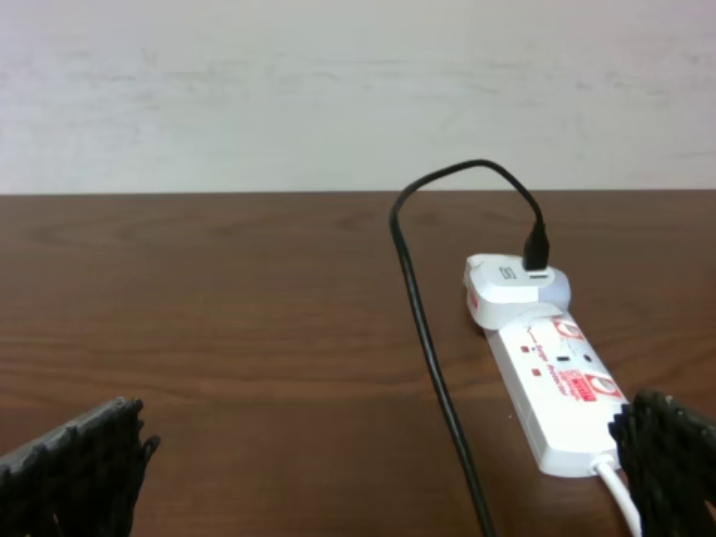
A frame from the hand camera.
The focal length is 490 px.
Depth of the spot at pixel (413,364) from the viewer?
34.5 centimeters
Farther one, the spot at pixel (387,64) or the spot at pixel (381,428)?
the spot at pixel (387,64)
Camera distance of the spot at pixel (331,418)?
30.7 centimeters
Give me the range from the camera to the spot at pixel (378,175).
60.9 centimeters
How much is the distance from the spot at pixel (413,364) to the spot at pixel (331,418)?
7.3 centimeters
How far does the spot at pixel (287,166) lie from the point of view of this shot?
59.9 centimeters
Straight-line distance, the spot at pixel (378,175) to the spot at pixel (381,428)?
37.8 centimeters
